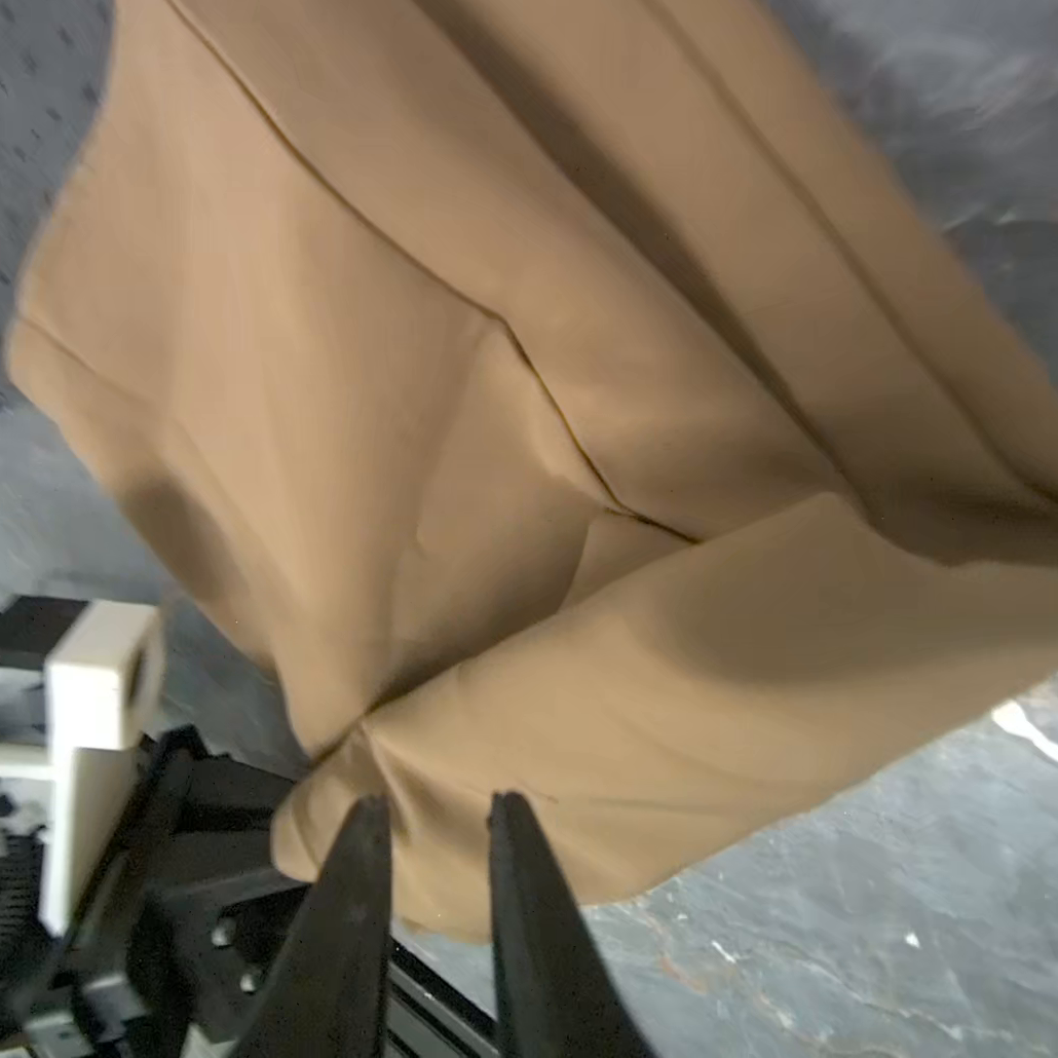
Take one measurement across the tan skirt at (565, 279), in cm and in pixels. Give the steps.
Real span ≈ 21.9 cm
Edges: (129, 518), (849, 124)
Span in the image = √((849 − 129)² + (518 − 124)²) = 821 px
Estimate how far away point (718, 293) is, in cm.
13.2
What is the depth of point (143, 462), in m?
0.221
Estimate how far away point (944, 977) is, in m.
0.156
